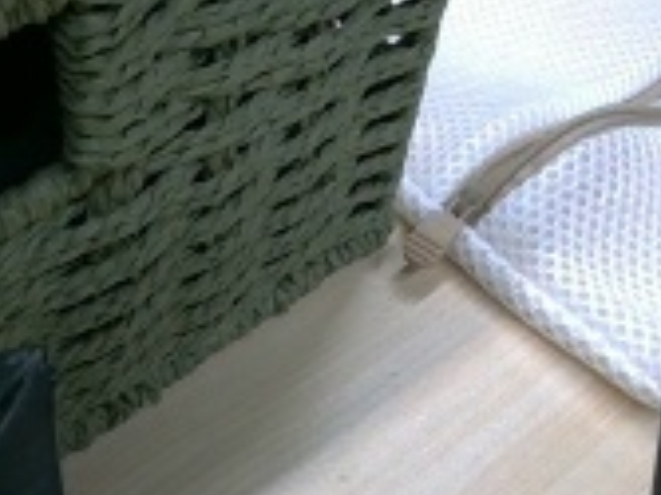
The z-distance from the camera to pixel [429, 374] is 20.3 cm.
The scene depth at pixel [41, 453] is 8.7 cm.
The depth gap between pixel [104, 223] and the farther pixel [536, 100] is 12.0 cm.
Pixel [263, 188] has a depth from the camera of 16.8 cm.
